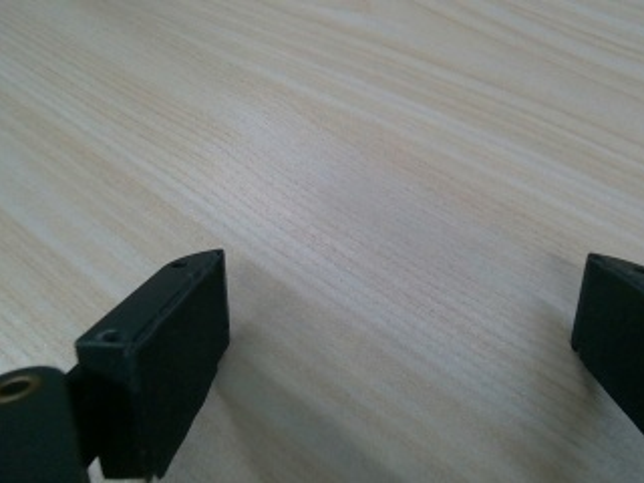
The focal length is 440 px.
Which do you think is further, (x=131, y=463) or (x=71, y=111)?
(x=71, y=111)

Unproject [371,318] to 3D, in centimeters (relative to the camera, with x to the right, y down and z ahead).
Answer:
(1.2, 1.9, 10.8)

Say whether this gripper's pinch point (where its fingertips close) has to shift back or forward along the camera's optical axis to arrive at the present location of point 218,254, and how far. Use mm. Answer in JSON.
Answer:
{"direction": "back", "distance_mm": 20}

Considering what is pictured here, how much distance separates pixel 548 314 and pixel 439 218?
0.123 ft

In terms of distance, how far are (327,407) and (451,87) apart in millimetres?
108

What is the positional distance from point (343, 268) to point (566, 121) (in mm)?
87

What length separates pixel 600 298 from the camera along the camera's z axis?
79mm

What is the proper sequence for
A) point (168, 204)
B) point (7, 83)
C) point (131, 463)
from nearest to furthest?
point (131, 463) < point (168, 204) < point (7, 83)

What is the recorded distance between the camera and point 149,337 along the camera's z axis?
6.3cm

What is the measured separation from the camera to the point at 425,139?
0.436 feet

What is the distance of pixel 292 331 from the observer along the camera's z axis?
10.8cm

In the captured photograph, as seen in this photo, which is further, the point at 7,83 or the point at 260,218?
the point at 7,83

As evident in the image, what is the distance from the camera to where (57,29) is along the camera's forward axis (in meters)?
0.168

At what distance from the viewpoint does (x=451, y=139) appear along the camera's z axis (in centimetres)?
13.2

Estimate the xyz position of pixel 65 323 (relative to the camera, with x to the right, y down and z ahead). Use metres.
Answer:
(-0.063, 0.020, 0.113)

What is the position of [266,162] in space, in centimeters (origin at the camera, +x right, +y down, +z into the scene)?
(-1.6, -2.4, 13.2)

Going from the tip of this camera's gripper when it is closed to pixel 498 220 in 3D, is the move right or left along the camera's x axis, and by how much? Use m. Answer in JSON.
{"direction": "right", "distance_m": 0.031}

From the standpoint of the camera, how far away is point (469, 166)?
0.127m

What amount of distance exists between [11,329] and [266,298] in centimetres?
6.2

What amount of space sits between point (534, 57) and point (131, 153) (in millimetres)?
138

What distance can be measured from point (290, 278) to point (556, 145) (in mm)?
90

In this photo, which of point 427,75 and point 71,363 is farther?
point 427,75

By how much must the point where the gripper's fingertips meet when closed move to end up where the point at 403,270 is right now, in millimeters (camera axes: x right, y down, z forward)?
(3, 1, 2)

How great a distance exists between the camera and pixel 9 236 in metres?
0.126

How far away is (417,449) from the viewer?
93mm

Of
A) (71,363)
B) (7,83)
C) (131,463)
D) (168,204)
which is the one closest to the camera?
(131,463)

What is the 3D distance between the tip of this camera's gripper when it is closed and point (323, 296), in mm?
19
